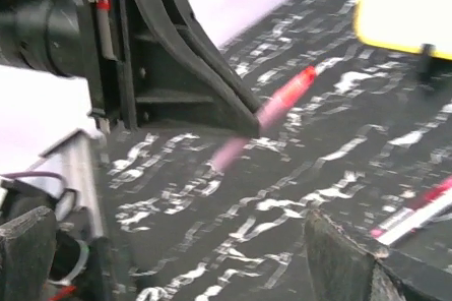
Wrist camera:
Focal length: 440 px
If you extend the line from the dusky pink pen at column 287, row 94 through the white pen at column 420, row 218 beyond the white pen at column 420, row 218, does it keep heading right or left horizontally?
right

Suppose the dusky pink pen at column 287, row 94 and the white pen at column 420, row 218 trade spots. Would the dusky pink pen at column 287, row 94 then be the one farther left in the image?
no

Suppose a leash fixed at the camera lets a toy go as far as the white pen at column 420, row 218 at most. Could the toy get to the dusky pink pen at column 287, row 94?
yes

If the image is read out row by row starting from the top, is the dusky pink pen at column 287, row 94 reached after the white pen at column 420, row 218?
no

